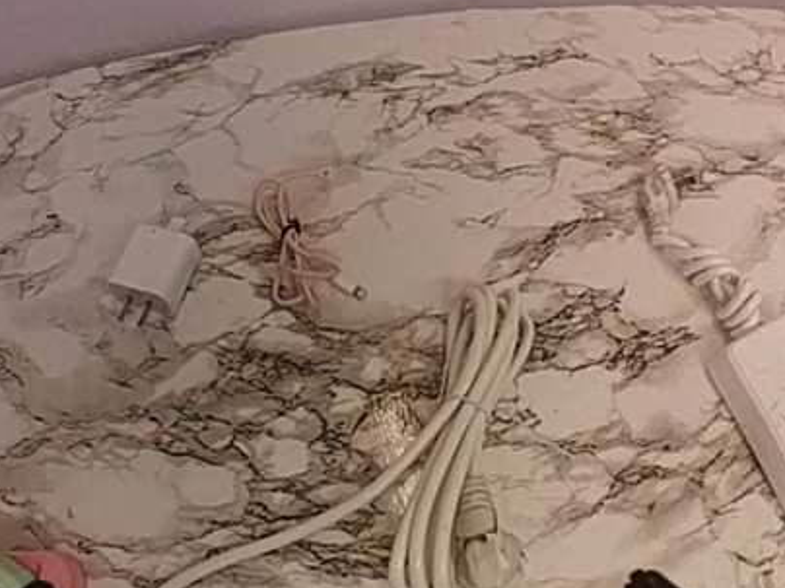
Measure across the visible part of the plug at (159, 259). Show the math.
Real size: about 5.3 cm
Edges: (135, 309), (176, 227)
Apparent size = sqrt((176 - 135)^2 + (309 - 227)^2) = 92 px
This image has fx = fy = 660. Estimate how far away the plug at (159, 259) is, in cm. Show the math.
Distance = focal length * real size / apparent size = 660 * 5.3 / 92 = 38.0 cm
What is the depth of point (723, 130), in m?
0.450
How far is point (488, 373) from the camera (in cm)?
31.7
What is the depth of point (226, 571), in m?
0.303
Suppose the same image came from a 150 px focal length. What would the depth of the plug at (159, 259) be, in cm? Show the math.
Distance = focal length * real size / apparent size = 150 * 5.3 / 92 = 8.6 cm
